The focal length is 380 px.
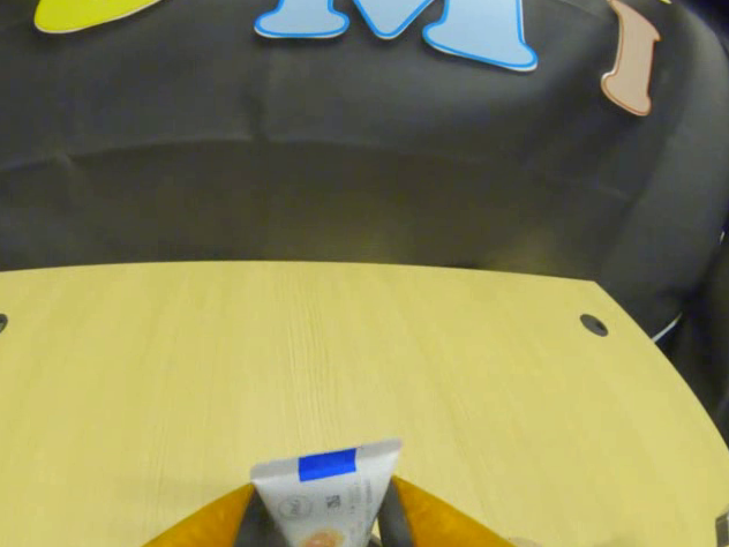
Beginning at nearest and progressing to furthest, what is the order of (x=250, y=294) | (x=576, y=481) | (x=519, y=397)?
(x=576, y=481)
(x=519, y=397)
(x=250, y=294)

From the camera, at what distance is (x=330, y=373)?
33.0 centimetres

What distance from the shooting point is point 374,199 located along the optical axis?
0.541m

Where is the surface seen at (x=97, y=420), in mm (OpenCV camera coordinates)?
(-228, 134, 227)

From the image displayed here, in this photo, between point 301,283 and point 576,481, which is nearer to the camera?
point 576,481

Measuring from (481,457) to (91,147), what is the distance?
0.665m

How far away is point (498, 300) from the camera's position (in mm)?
527

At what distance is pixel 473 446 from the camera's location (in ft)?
0.899

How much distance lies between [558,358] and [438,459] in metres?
0.252

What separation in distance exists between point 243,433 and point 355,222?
1.281ft

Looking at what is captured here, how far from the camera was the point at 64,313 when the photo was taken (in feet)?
1.126

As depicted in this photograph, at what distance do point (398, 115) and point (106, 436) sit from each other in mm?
552

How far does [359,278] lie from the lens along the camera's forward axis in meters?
0.515

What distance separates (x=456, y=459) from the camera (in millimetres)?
257

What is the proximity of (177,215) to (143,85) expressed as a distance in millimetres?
242

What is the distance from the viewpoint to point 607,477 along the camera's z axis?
0.246m

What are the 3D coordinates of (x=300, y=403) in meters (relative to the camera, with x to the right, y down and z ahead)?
(-0.054, 0.125, 0.289)

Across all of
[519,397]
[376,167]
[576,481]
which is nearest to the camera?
[576,481]

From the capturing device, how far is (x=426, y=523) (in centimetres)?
9.3

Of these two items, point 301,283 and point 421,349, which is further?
point 301,283

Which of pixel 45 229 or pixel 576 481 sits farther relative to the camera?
pixel 45 229

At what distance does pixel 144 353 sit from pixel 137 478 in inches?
6.11

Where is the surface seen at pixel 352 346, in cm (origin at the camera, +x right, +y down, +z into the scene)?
(-1.2, 8.6, 37.1)
